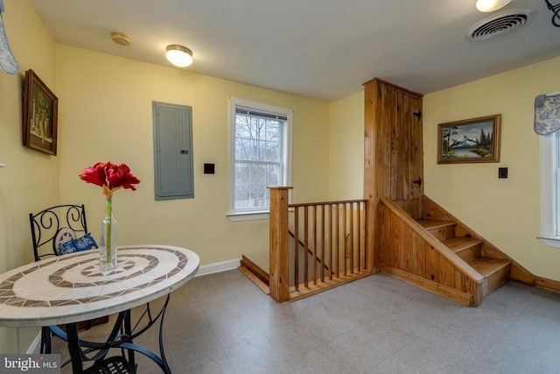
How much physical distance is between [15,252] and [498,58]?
14.4 ft

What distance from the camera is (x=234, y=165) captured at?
3068mm

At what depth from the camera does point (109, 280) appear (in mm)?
1090

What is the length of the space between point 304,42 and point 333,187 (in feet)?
7.51

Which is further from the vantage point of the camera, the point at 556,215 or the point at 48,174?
the point at 556,215

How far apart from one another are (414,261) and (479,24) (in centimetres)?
229

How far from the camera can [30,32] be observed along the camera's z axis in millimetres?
1642

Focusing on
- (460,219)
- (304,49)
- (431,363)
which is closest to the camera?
(431,363)

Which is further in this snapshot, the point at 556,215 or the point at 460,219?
the point at 460,219

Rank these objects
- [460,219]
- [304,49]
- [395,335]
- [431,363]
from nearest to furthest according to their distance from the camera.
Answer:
[431,363] < [395,335] < [304,49] < [460,219]

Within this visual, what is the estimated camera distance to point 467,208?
3.06 m

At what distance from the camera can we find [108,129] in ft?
7.84

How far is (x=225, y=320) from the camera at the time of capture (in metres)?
1.97

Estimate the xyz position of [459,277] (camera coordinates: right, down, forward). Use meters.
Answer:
(1.75, 0.88, 2.26)

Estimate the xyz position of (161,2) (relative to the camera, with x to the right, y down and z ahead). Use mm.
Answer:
(-852, -1327, 1670)

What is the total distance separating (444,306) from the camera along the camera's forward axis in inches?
84.7

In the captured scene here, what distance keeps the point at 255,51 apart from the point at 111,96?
5.09ft

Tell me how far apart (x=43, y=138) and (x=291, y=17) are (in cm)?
215

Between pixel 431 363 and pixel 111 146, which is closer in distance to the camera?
pixel 431 363

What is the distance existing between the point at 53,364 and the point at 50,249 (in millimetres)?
1431

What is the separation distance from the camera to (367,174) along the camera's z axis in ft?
9.92

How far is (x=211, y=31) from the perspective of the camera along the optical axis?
78.4 inches

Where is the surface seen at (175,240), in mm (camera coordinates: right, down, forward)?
(-1224, 625, 2719)
